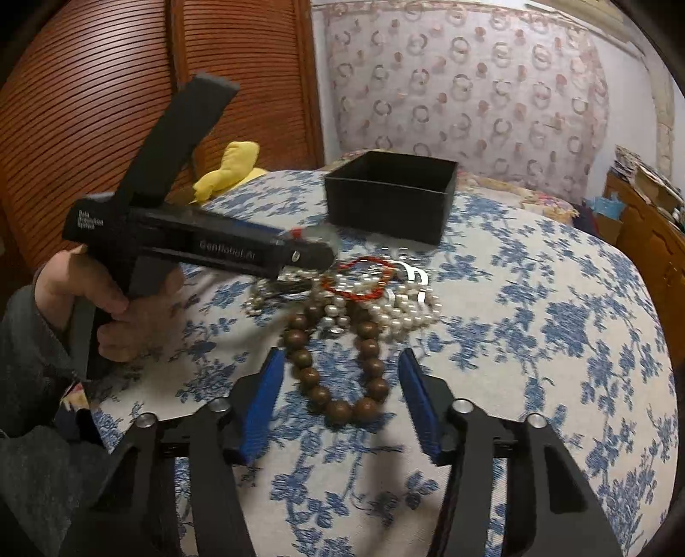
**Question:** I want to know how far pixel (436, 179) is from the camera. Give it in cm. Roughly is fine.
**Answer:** 31 cm

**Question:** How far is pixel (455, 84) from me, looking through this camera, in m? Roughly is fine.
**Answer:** 1.38 m

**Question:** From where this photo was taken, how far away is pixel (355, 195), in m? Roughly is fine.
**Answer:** 0.25 m

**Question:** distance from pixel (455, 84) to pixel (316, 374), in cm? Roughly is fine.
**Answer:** 217 cm

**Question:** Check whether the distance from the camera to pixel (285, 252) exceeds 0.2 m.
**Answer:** No

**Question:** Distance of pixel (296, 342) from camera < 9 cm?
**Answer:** No

